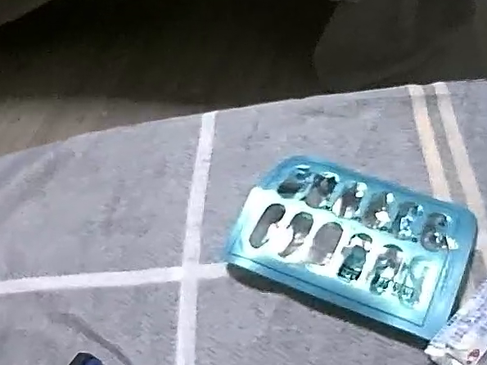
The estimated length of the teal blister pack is 4 in.
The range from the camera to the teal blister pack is 8 in.
